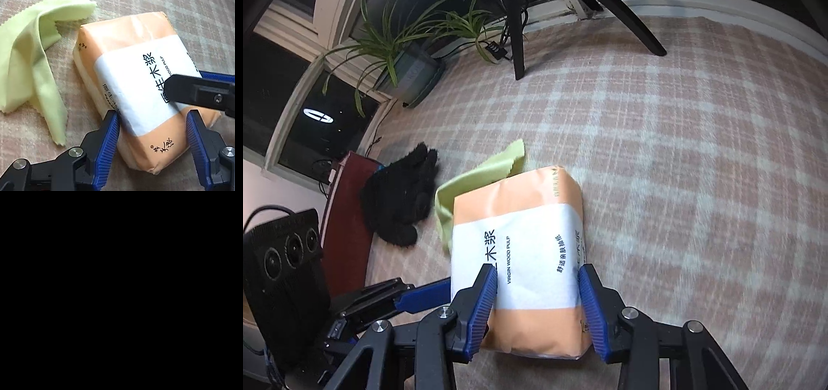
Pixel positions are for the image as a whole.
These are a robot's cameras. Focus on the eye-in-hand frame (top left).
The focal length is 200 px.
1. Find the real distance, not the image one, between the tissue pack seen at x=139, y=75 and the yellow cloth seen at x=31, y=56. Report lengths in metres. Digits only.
0.073
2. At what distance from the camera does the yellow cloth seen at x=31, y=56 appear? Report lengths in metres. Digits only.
0.120
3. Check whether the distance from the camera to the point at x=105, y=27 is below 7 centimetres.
no
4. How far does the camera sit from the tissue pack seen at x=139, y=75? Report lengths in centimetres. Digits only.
12.5
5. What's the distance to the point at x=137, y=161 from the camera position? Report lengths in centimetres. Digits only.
12.2
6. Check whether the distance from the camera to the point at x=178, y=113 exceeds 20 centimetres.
no
